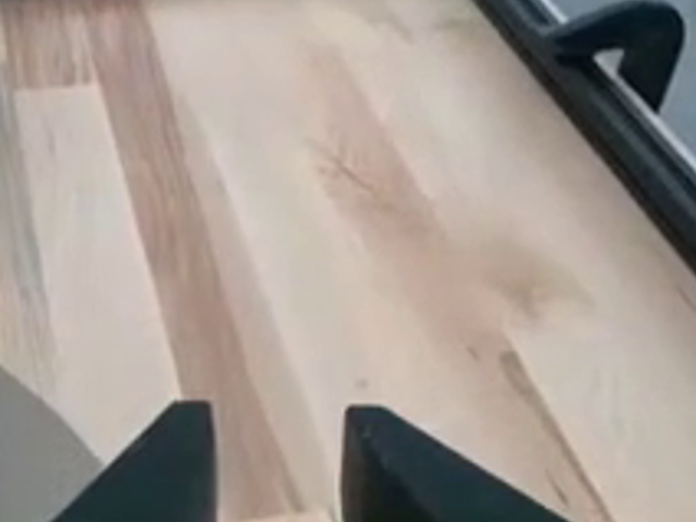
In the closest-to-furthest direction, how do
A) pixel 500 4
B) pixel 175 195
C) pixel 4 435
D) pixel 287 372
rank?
pixel 4 435 < pixel 287 372 < pixel 175 195 < pixel 500 4

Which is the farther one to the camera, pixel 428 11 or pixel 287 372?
pixel 428 11

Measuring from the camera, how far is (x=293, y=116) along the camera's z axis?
1.725ft

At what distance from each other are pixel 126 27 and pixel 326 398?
274 mm

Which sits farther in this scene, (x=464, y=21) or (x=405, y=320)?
(x=464, y=21)

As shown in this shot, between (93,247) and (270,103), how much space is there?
13.4 centimetres

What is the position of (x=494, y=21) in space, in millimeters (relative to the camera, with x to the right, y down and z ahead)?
(78, -132, 609)

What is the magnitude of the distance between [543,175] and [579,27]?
0.094 meters

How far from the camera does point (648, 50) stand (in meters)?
0.569

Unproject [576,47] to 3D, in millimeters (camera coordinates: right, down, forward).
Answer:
(111, -107, 559)

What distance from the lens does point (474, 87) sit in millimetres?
561

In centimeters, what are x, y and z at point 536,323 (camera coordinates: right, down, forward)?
(7.2, 2.5, 43.8)

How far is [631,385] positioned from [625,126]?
0.157 metres

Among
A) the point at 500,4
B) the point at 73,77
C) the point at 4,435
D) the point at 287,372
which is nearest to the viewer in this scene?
the point at 4,435

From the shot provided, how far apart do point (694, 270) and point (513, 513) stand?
0.410 metres

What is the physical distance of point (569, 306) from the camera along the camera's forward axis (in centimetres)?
44.7

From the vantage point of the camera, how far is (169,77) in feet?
1.771

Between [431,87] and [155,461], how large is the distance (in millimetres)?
484

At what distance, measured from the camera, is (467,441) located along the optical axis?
15.33 inches

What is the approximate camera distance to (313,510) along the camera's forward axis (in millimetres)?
359

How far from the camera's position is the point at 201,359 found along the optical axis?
0.401 metres

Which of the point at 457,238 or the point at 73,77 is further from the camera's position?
the point at 73,77

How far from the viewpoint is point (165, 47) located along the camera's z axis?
561 millimetres
